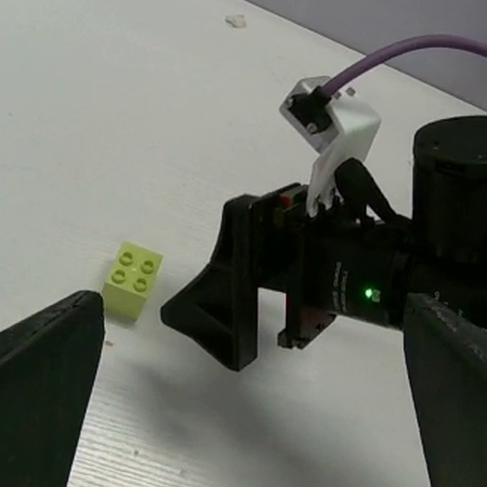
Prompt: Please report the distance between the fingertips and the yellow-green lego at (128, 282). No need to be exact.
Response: about 28 centimeters

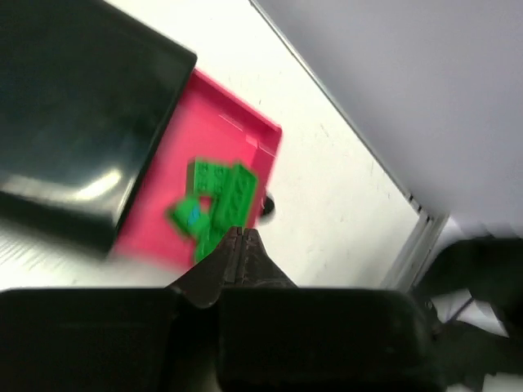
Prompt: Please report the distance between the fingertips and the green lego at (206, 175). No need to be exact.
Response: about 15 centimeters

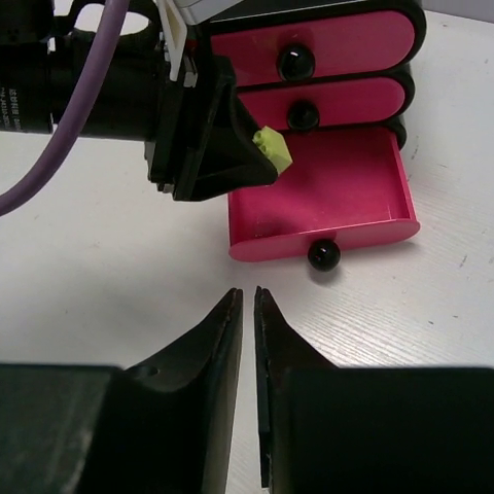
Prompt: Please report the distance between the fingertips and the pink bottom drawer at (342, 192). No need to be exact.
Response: about 30 centimeters

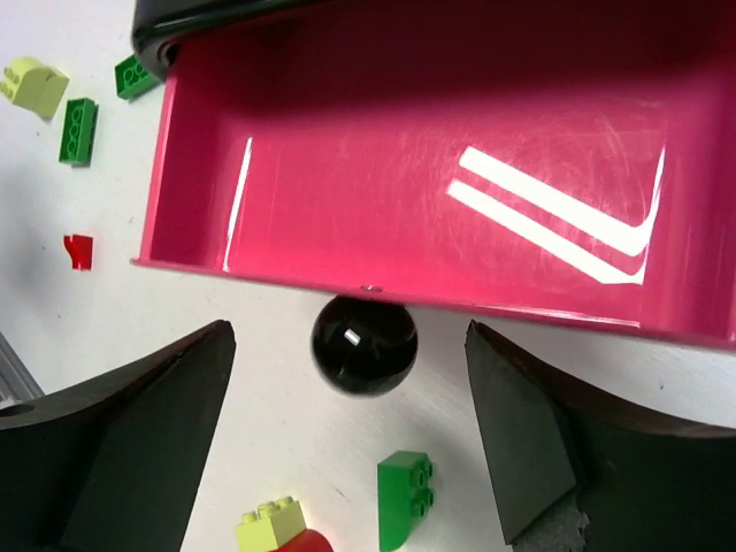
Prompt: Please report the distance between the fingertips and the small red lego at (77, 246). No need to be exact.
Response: about 39 centimeters

